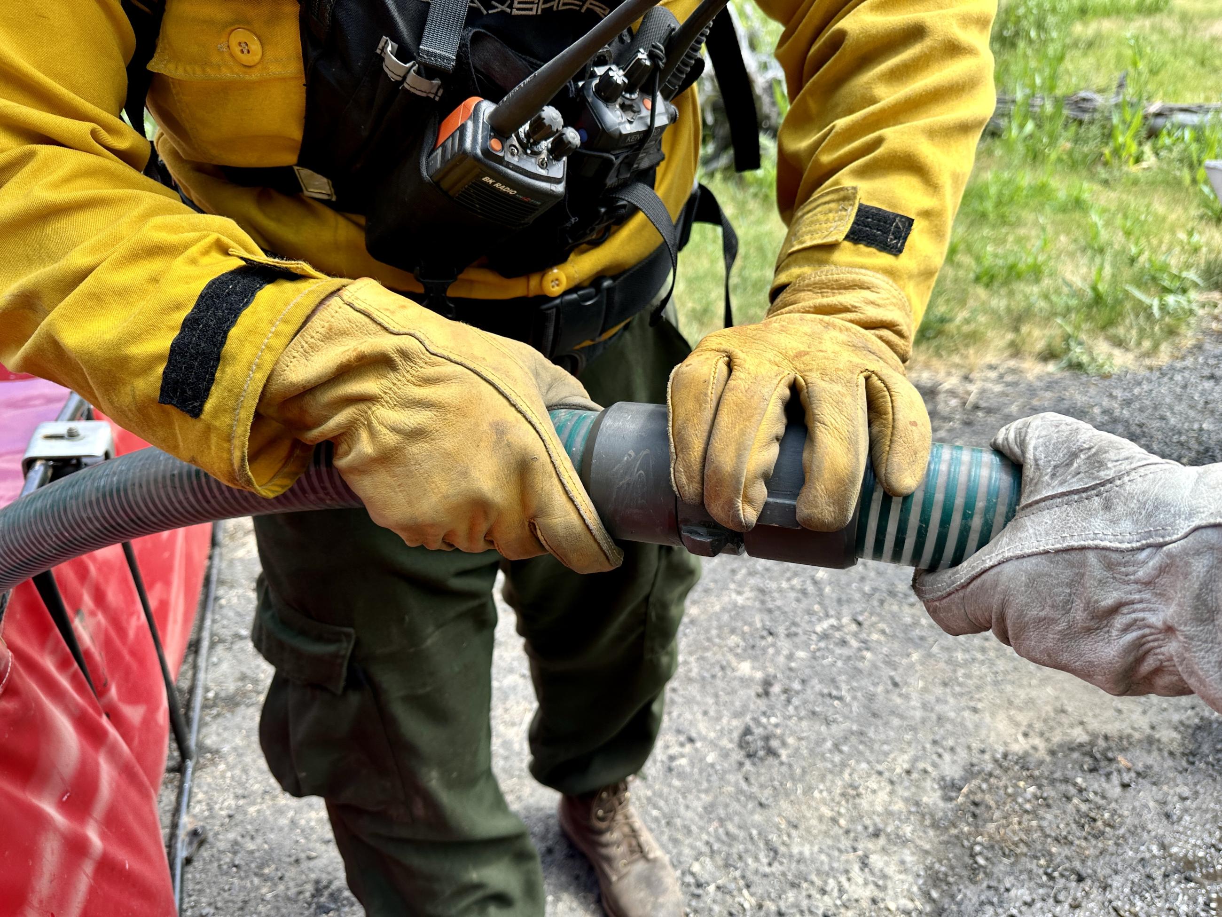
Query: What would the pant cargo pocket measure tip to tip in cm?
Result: 19.7 centimetres
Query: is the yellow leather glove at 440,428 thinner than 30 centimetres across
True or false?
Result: true
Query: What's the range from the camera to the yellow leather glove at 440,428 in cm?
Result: 80.9 centimetres
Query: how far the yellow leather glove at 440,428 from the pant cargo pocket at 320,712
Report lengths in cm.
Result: 37.1 centimetres
